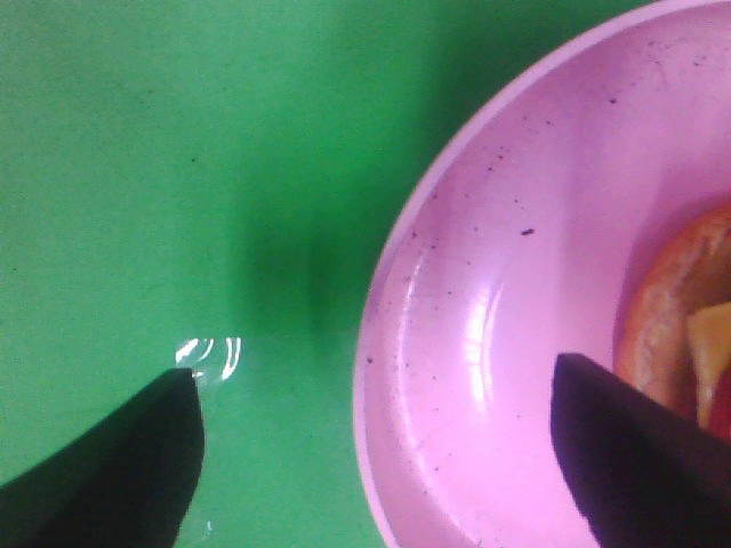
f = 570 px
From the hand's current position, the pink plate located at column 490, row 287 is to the right.
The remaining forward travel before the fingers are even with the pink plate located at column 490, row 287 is 52 millimeters.
